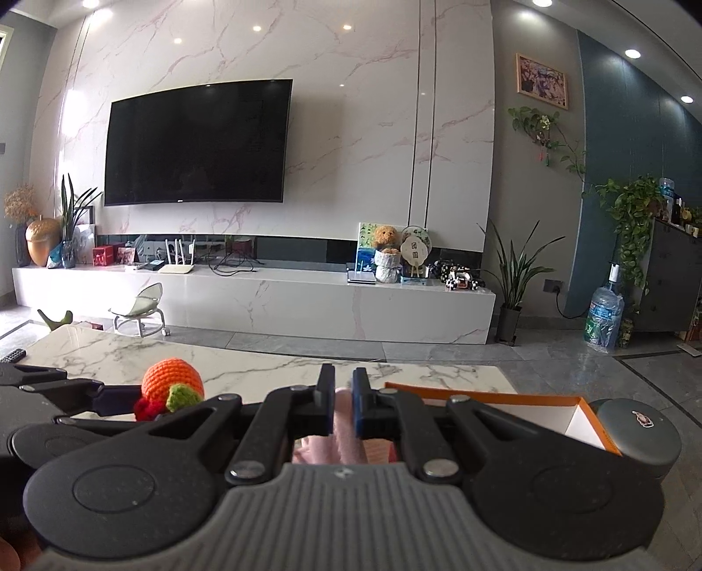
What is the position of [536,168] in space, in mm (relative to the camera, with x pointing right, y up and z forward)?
(1222, 816, 1734)

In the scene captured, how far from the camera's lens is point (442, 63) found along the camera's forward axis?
1.534 meters

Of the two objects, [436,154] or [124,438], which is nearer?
[124,438]

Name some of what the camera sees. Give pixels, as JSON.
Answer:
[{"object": "pink plush toy", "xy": [345, 428]}, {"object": "round grey stool", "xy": [636, 433]}]

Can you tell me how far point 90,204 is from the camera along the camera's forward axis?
169.5 centimetres

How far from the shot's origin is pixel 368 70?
1.551 meters

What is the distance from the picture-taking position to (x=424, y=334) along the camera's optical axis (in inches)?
68.35

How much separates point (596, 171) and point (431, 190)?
1304 millimetres

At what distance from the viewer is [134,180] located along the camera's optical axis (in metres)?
1.581

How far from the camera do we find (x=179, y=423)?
0.072 meters

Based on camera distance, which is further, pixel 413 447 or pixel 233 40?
pixel 233 40

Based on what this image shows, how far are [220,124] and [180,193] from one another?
44.9 cm

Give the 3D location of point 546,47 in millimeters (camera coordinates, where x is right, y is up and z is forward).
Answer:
(1411, 1735, 1466)

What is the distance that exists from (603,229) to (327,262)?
6.612ft

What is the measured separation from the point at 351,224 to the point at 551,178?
1361 mm

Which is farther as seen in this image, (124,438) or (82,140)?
(82,140)

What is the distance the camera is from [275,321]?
1.697 meters

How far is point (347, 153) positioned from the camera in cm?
170.1
